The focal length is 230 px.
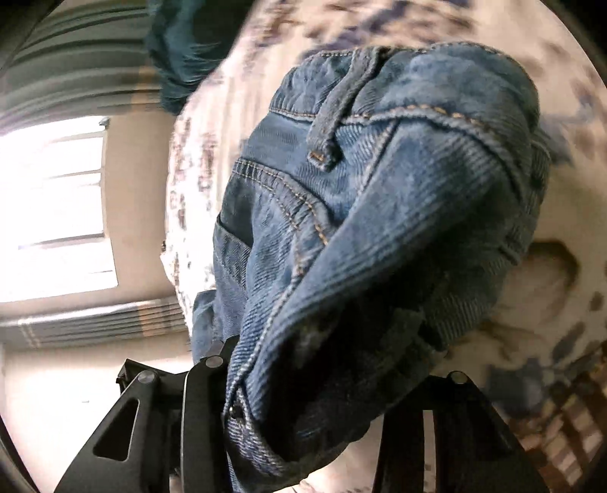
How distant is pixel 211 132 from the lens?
0.569 m

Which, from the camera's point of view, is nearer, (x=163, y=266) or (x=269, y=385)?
(x=269, y=385)

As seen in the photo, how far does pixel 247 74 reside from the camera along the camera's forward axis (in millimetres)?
400

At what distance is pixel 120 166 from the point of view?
109.7cm

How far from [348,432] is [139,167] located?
1.681m

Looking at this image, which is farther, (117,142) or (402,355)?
(117,142)

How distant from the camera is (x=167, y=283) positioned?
1.686 meters

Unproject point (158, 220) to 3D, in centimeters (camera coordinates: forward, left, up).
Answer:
(142.9, 101.3, 26.7)

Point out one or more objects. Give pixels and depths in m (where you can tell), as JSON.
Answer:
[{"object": "dark teal cloth", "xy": [182, 45]}, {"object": "bright window", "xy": [57, 212]}, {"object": "striped curtain", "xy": [75, 72]}, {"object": "jeans", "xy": [379, 212], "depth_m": 0.052}]

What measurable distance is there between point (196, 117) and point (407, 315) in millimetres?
975

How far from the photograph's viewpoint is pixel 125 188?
1.188m

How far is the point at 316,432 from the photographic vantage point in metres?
0.060

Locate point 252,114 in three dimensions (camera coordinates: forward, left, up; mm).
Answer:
(389, 95, 280)

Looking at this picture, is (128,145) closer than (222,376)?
No

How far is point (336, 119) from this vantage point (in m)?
0.077

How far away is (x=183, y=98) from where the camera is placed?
848mm

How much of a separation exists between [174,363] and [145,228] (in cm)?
123.6

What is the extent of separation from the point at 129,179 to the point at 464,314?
1.713m
